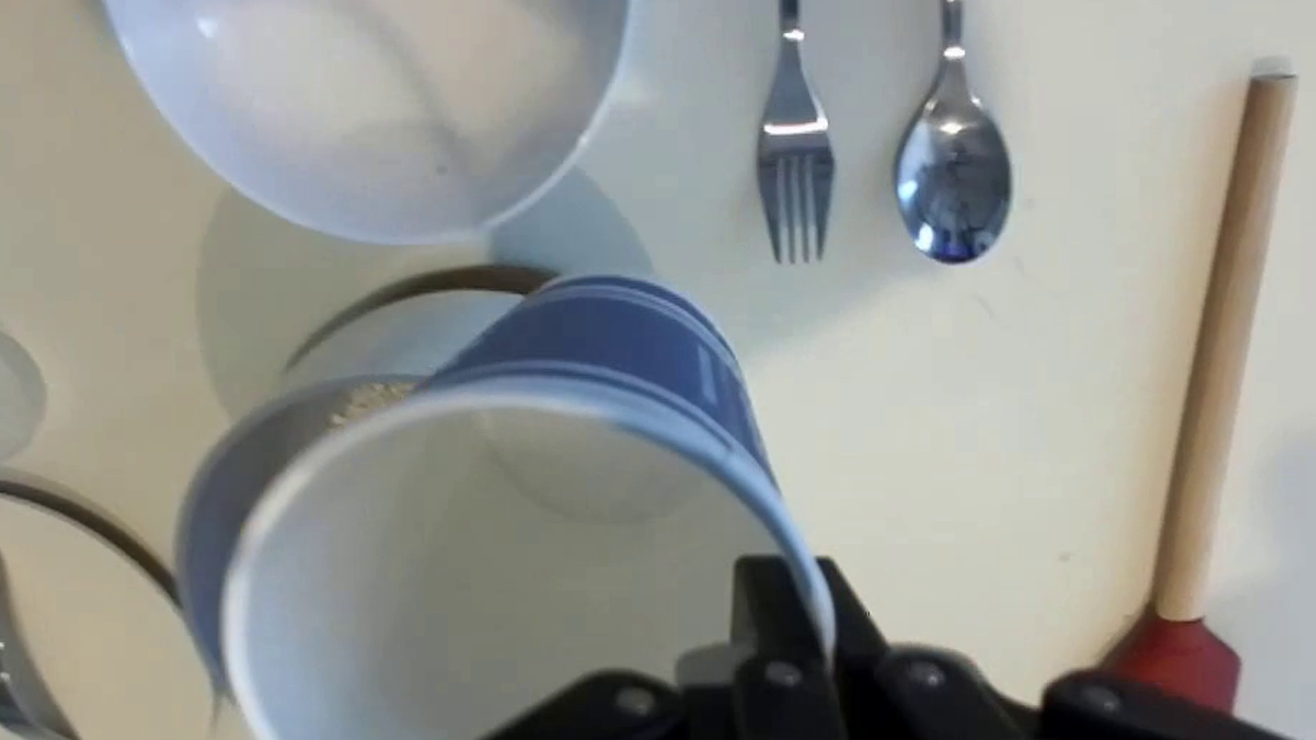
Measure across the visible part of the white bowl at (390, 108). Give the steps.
True size: about 14.9 cm
Opposite edges: (166, 117), (598, 117)
Size in pixels = 598 - 166 = 432 px
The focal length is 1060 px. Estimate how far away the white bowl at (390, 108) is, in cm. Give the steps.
Depth = focal length * true size / size in pixels = 1060 * 14.9 / 432 = 36.6 cm
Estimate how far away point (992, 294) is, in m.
0.41
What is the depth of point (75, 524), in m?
0.52
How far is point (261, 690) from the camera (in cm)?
15.9
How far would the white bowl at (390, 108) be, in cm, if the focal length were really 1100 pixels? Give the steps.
Depth = focal length * true size / size in pixels = 1100 * 14.9 / 432 = 37.9 cm
